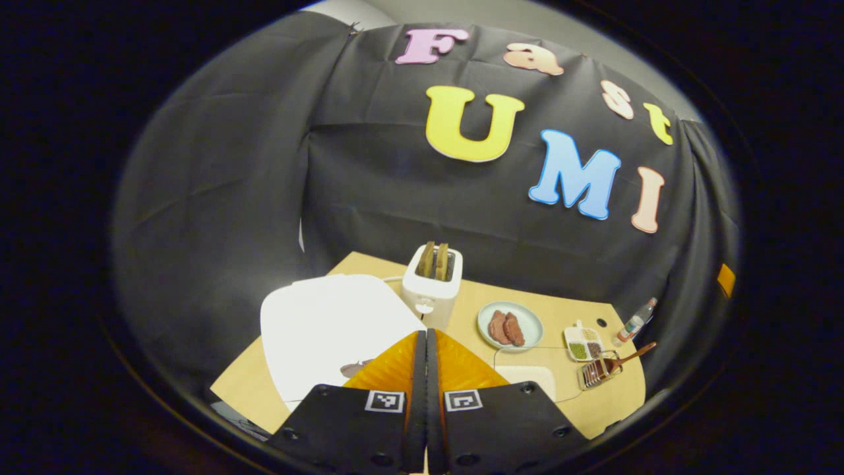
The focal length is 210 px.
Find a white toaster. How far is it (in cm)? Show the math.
Pixel: (429, 294)
Endpoints: (403, 276), (457, 293)
Size in pixels = √((457 − 403)² + (293 − 276)²) = 57 px
Actual size ≈ 13.7 cm
Distance from the camera = focal length × actual size ÷ size in pixels = 210 × 13.7 ÷ 57 = 50.5 cm
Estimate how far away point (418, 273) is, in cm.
55.5
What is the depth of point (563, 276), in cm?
75.0
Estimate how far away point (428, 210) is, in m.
0.79
